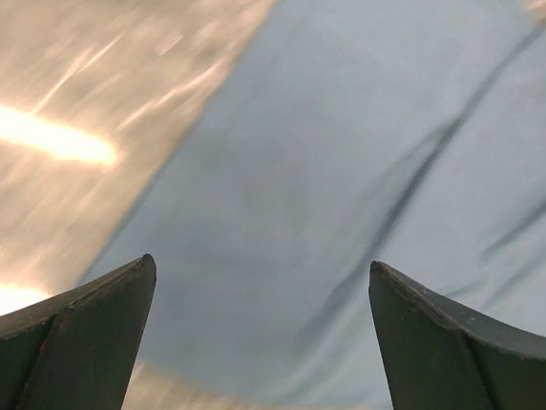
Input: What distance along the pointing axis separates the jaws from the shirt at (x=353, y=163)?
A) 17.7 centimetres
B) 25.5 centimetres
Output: A
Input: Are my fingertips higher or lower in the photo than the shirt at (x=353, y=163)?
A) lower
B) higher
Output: A
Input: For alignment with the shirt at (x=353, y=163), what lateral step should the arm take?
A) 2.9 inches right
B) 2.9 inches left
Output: A
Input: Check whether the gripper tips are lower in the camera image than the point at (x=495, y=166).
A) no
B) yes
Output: B
